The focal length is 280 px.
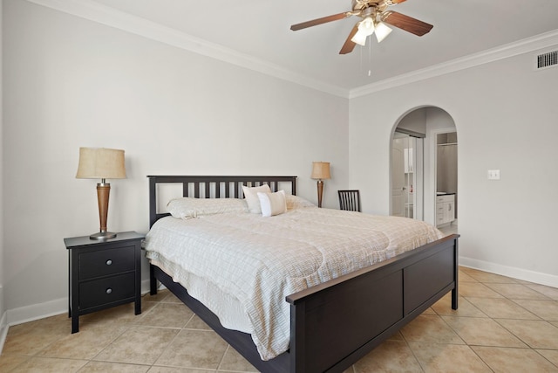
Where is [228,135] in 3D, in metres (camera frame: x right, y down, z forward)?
(-0.62, -0.62, 3.49)

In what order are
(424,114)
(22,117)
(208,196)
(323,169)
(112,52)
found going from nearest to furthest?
(22,117)
(112,52)
(208,196)
(323,169)
(424,114)

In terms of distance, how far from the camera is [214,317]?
179 cm

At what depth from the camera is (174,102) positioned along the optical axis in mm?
3049

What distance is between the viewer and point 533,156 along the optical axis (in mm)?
3166

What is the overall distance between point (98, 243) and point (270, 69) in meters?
2.93

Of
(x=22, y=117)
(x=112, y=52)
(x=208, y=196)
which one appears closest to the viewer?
(x=22, y=117)

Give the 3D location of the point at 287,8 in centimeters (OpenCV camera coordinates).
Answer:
(7, -160, 254)

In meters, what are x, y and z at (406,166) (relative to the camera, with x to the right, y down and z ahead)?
(2.58, -0.40, 5.71)

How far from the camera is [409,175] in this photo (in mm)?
5699

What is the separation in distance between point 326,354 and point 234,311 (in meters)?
0.50

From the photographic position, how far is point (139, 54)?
9.25 ft

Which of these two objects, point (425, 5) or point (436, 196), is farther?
point (436, 196)

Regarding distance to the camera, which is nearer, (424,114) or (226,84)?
(226,84)

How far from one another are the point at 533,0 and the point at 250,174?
319 centimetres

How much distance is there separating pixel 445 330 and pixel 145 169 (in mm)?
2990

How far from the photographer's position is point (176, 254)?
6.92ft

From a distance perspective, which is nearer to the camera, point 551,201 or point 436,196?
point 551,201

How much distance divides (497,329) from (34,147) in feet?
12.8

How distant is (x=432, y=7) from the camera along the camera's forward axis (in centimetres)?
252

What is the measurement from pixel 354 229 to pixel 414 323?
94 cm

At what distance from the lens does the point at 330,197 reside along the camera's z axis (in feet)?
15.6

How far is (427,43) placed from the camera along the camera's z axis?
3211mm
